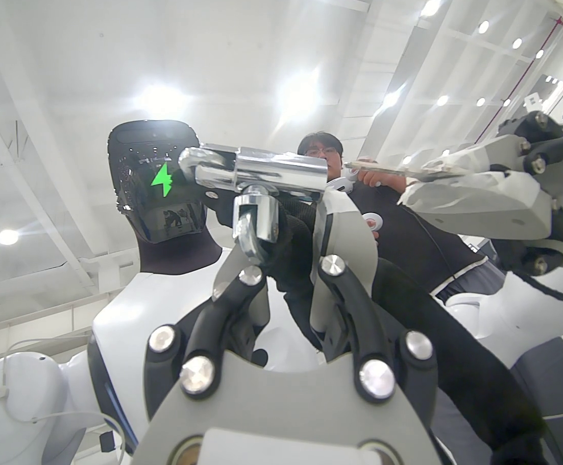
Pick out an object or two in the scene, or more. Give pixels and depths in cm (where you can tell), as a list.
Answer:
- chrome lock (265,172): 8.7 cm
- key (387,169)

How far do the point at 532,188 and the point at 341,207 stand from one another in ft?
0.224

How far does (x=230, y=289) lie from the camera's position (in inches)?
3.12

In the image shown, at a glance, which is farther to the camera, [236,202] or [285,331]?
[285,331]

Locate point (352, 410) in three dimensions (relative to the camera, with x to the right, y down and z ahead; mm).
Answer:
(16, 39, 56)

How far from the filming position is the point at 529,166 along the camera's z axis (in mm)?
102

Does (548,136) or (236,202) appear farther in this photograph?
(548,136)

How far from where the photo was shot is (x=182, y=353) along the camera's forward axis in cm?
6.9

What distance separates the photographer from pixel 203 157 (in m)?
0.085

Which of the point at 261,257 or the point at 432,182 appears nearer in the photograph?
the point at 261,257

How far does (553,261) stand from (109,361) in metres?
0.384

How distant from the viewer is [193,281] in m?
0.344

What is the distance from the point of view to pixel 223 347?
67mm

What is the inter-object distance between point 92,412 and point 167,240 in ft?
0.787

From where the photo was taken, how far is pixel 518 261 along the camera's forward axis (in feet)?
0.393

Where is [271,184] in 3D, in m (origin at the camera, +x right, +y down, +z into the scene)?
(-0.003, -0.018, 0.090)

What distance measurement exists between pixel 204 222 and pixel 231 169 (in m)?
0.390

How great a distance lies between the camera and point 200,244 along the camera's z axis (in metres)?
0.429
